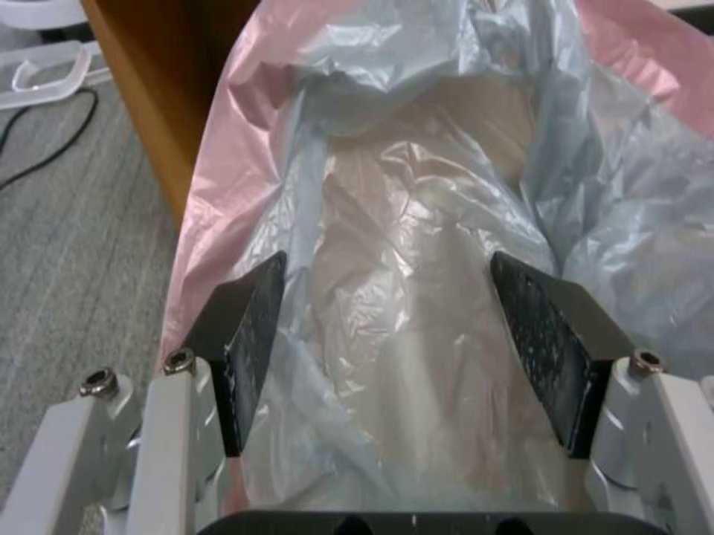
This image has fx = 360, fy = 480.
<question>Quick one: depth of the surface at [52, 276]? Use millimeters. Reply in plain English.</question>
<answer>The range from the camera to the surface at [52, 276] is 519 mm.</answer>
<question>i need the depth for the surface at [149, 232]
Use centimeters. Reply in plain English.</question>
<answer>The surface at [149, 232] appears at a camera distance of 55.6 cm.</answer>
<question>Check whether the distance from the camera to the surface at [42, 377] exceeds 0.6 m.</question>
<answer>no</answer>
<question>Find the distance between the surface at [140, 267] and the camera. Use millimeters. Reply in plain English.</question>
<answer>The range from the camera to the surface at [140, 267] is 521 mm.</answer>
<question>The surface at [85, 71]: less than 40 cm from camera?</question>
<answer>no</answer>
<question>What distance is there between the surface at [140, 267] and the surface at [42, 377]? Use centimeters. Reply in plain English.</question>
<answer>From the surface at [140, 267] to the surface at [42, 377] it is 14.9 cm.</answer>
